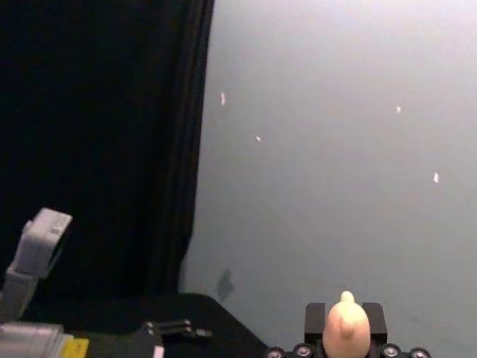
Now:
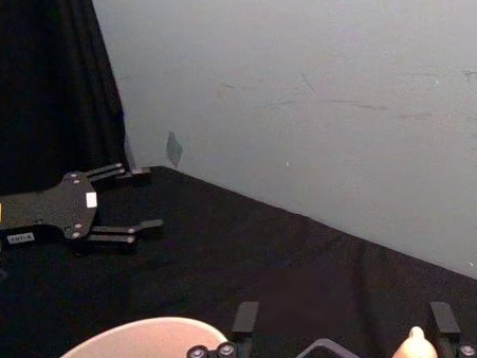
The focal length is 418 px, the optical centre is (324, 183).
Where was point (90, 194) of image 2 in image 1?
[158, 348]
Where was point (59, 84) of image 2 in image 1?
[149, 202]
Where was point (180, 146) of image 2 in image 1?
[232, 286]
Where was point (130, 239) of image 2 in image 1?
out of view
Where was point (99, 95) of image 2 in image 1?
[177, 220]
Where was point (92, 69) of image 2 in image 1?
[179, 197]
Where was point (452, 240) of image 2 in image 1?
out of view
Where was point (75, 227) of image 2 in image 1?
out of view
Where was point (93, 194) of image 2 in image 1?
[161, 349]
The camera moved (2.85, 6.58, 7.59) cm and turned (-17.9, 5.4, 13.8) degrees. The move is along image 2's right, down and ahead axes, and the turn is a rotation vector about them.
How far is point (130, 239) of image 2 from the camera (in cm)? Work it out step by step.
In image 1: out of view, so can't triangulate
Depth ≈ 35.1 cm
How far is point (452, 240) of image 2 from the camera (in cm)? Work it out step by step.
In image 1: out of view, so can't triangulate
Depth ≈ 46.8 cm
